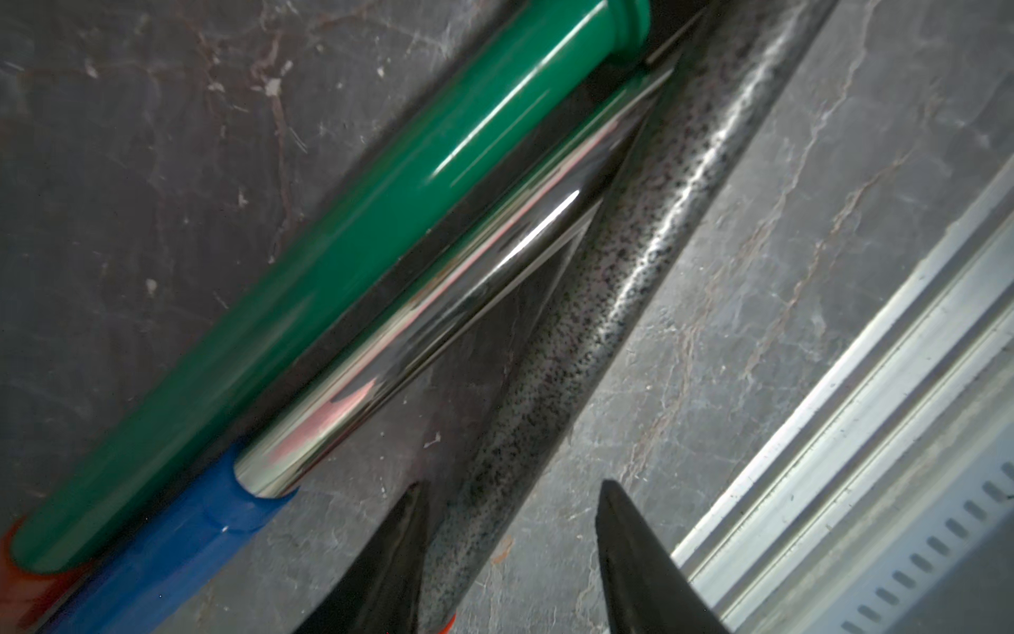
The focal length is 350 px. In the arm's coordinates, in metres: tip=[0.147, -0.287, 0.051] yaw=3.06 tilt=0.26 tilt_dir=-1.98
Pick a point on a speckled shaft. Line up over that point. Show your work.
Speckled shaft: pixel (755, 36)
Where the gripper would land: (509, 500)
Offset right in the picture ≈ 0.048 m
Offset up in the picture ≈ 0.103 m
Picture right, in the arm's axes = (cos(yaw), sin(yaw)) = (cos(3.06), sin(3.06)) = (-0.997, 0.082)
Picture up, in the arm's axes = (-sin(yaw), cos(yaw)) = (-0.082, -0.997)
Move = offset right · picture right + offset up · picture up = 0.048 · (-0.997, 0.082) + 0.103 · (-0.082, -0.997) = (-0.056, -0.099) m
Goal = tip + move = (0.147, -0.287) + (-0.056, -0.099) = (0.091, -0.386) m
Distance to move = √((-0.056)² + (-0.099)²) = 0.114 m
Lined up already (within 0.02 m)? 0.114 ≥ 0.02, so no
